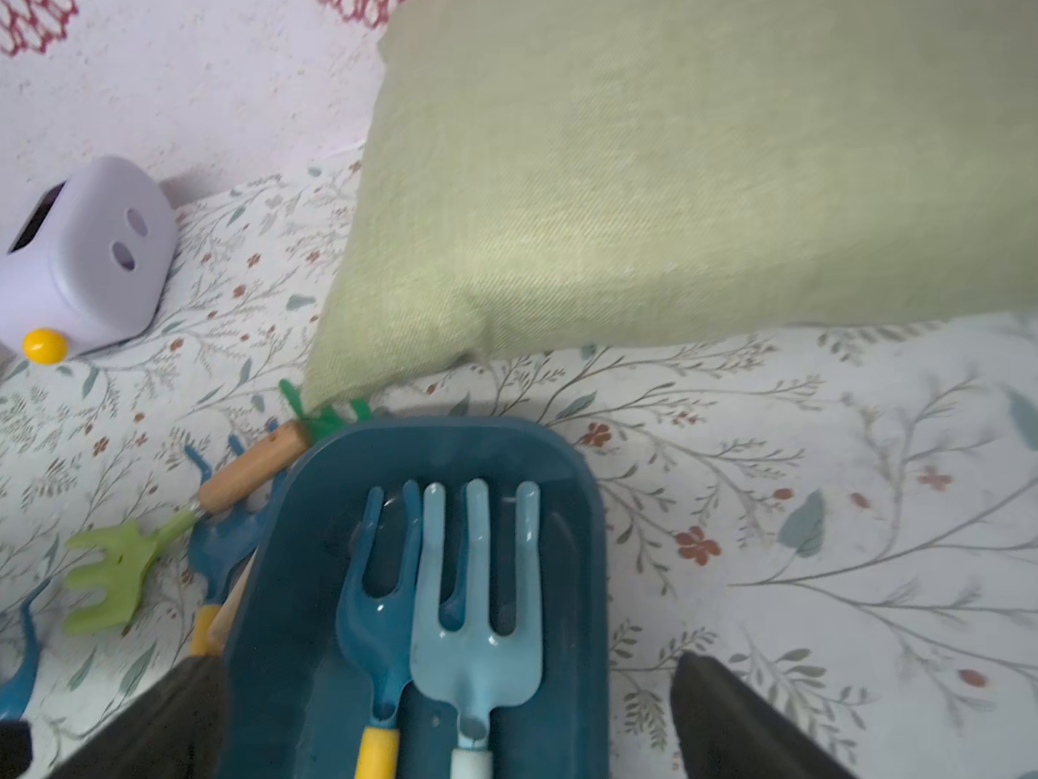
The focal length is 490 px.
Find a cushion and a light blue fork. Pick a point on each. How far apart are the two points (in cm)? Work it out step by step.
Cushion: at (654, 163), depth ≈ 22.1 cm
Light blue fork: at (476, 667), depth ≈ 22.6 cm
Difference in the image plane ≈ 23.0 cm
Depth difference = 22.6 − 22.1 = 0.5 cm
Total distance = √(difference in the image plane² + depth difference²) = √(23.0² + 0.5²) = 23.0 cm
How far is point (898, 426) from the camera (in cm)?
24.2
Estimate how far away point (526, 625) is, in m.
0.234
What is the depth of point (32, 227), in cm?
44.8
